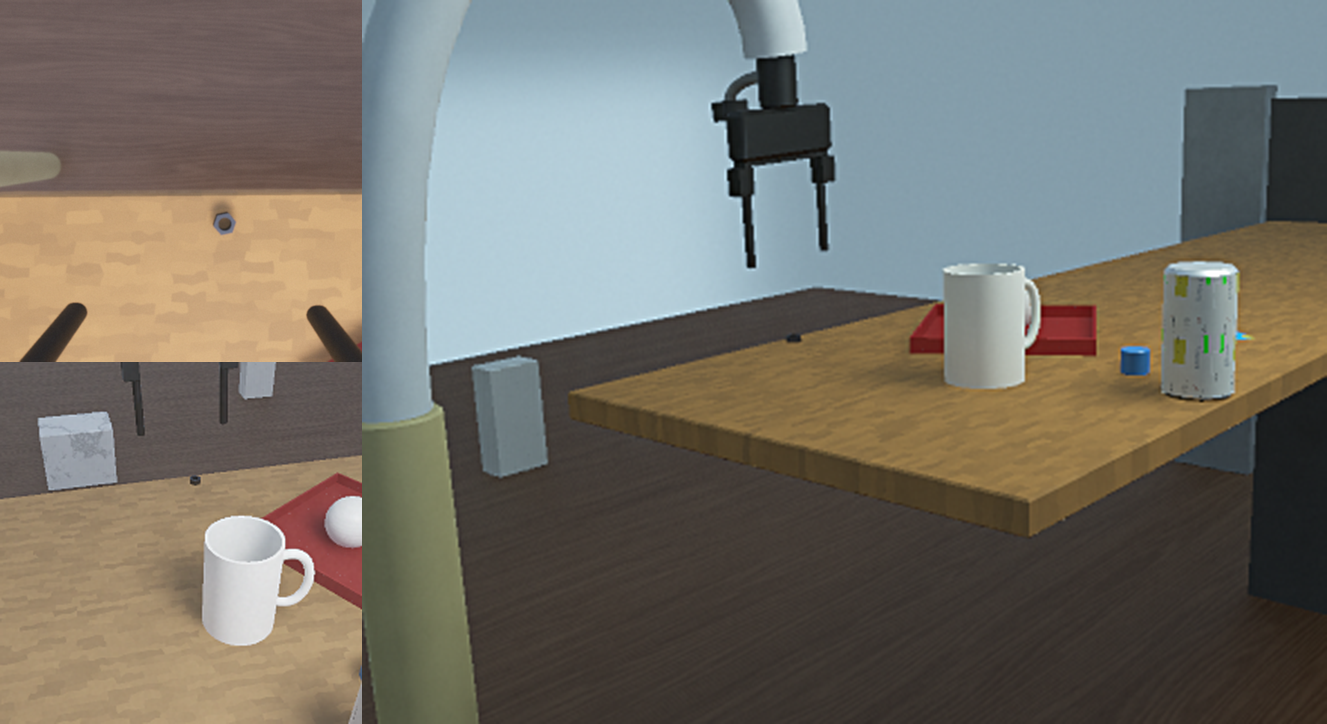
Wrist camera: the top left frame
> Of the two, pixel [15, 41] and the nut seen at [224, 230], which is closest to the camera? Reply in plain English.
That would be the nut seen at [224, 230].
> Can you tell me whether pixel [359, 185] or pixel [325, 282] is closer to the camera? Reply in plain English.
Pixel [325, 282] is closer.
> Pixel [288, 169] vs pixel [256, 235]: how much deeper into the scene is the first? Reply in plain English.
Just about 88.2 cm.
